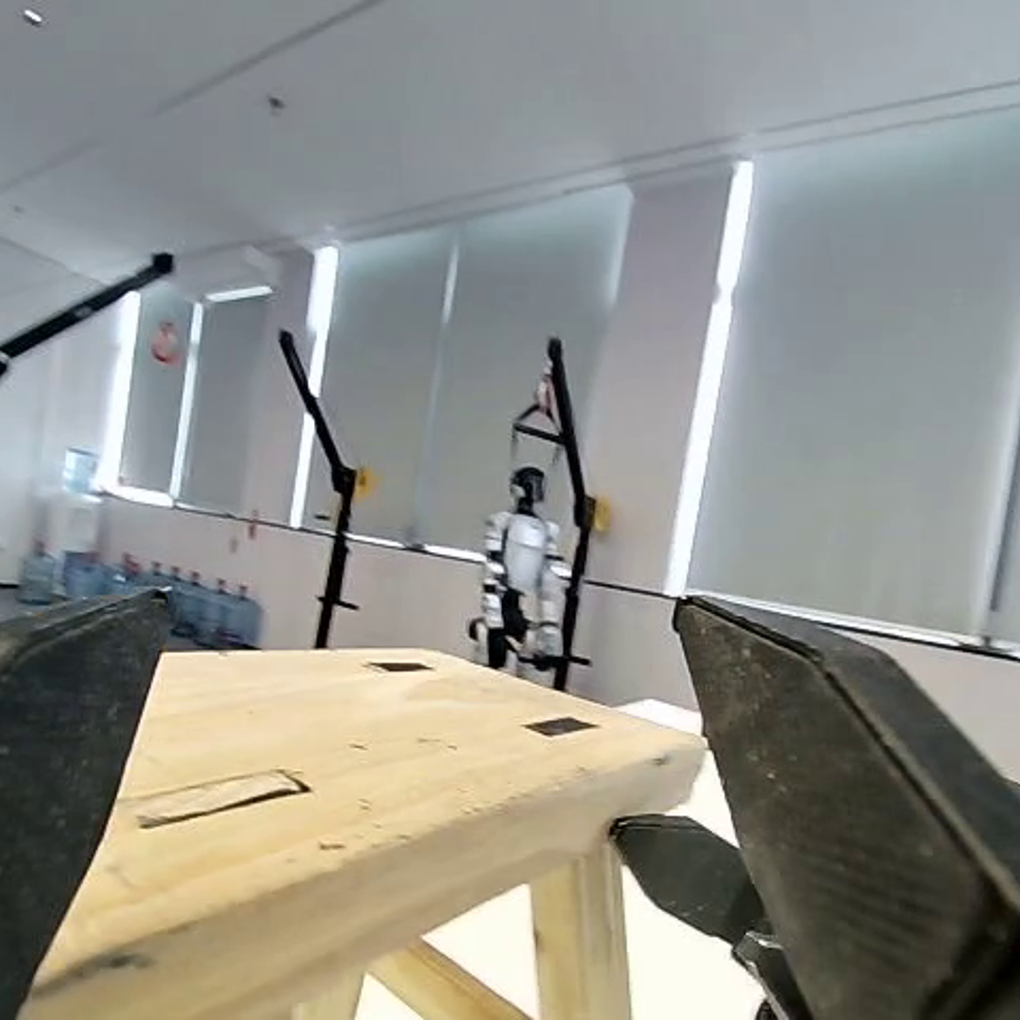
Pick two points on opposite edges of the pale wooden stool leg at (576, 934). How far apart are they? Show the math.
True size ≈ 3.2 cm
Opposite edges: (536, 937), (623, 931)
Size in pixels = √((623 − 536)² + (937 − 931)²) = 87 px
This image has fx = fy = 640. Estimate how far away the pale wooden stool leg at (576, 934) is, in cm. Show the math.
Depth = focal length × true size ÷ size in pixels = 640 × 3.2 ÷ 87 = 23.5 cm
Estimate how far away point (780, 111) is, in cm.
207.2
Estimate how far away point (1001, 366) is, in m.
1.902
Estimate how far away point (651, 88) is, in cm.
206.7
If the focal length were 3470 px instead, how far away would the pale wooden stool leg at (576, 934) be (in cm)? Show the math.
Depth = focal length × true size ÷ size in pixels = 3470 × 3.2 ÷ 87 = 127.6 cm
